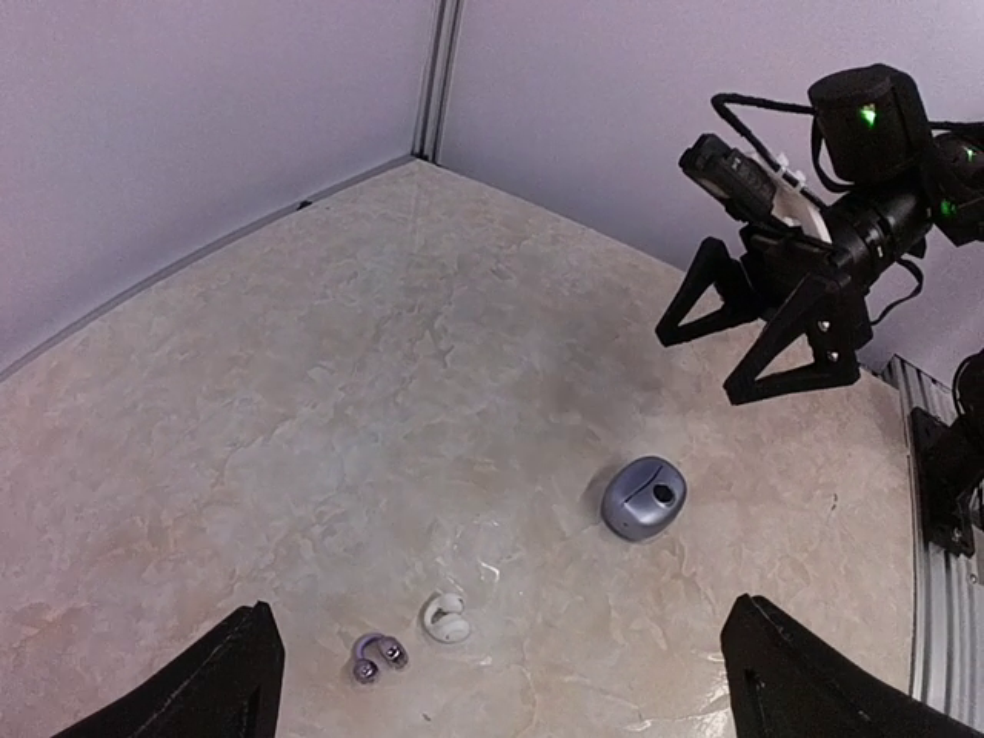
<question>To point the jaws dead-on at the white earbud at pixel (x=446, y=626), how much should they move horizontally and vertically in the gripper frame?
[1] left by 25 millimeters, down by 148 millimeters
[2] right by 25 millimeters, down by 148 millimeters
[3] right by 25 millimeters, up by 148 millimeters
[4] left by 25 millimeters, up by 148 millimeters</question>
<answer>1</answer>
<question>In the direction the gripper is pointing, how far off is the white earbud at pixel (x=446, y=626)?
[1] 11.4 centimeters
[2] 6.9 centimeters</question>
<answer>1</answer>
